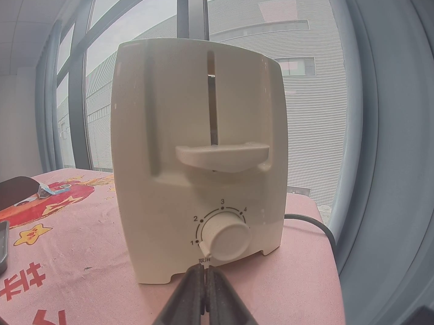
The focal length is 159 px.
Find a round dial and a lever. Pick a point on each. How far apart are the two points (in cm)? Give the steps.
Round dial: pixel (225, 239), depth ~ 9.0 cm
Lever: pixel (221, 156), depth ~ 7.1 cm
Offset in the image plane ~ 4.5 cm
Depth offset = 9.0 - 7.1 = 1.9 cm
Distance = sqrt(offset in the image plane**2 + depth offset**2) = sqrt(4.5**2 + 1.9**2) = 4.9 cm
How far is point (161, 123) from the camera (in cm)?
7.7
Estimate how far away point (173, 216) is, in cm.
9.0
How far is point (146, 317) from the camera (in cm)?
7.5
